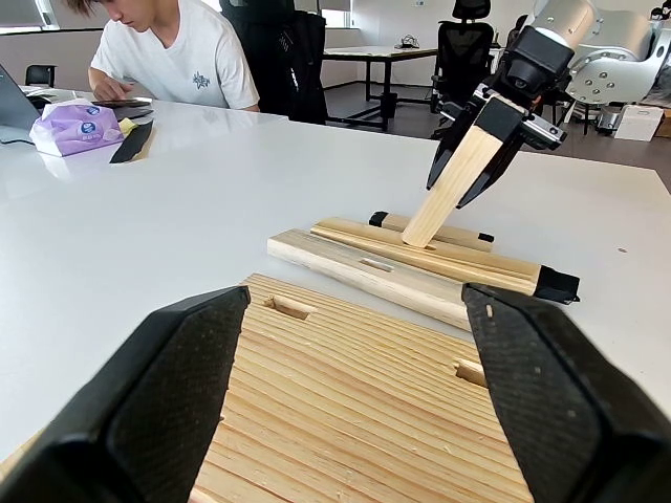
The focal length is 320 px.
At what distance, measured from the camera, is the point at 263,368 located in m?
0.191

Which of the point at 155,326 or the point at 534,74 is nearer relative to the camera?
the point at 155,326

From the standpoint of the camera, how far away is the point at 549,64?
8.61 inches

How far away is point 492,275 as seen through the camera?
0.895ft

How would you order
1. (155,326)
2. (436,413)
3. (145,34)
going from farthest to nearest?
1. (145,34)
2. (436,413)
3. (155,326)

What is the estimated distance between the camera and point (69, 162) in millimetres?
549

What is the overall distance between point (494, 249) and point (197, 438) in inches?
13.12

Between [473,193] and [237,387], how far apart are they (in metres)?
0.234

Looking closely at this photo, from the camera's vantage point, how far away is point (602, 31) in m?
0.251

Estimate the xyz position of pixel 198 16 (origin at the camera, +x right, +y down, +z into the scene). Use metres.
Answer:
(-0.415, -0.724, 0.896)

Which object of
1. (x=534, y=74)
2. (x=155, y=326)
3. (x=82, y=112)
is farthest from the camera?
(x=82, y=112)

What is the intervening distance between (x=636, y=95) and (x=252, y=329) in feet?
1.160

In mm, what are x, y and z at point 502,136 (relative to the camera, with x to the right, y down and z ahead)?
(116, -100, 235)

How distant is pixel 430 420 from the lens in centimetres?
16.5

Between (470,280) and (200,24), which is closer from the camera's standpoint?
(470,280)

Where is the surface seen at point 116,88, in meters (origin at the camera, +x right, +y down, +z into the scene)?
(-0.667, -0.536, 0.925)

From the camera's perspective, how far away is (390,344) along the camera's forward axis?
0.678ft

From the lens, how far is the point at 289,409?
170 mm

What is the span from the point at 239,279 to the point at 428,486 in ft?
0.744

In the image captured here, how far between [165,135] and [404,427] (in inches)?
30.03

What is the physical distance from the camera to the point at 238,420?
164mm

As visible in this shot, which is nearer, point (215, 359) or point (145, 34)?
point (215, 359)

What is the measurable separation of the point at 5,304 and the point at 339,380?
303mm
